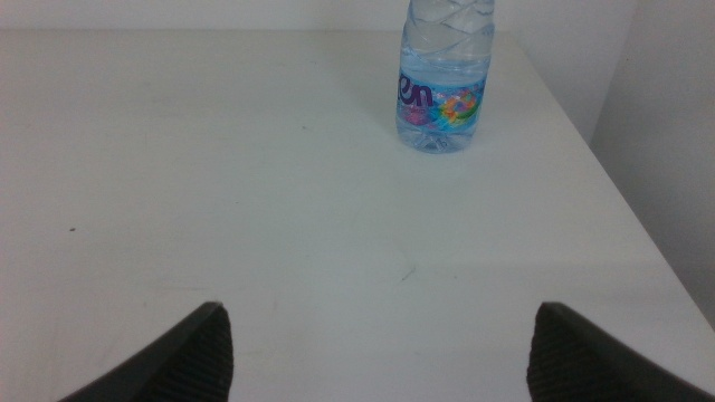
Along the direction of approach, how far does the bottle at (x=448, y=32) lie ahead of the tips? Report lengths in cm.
25.7 centimetres

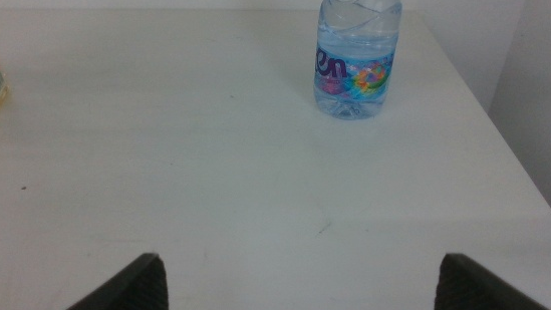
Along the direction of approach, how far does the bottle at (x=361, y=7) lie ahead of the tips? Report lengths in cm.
25.7 centimetres

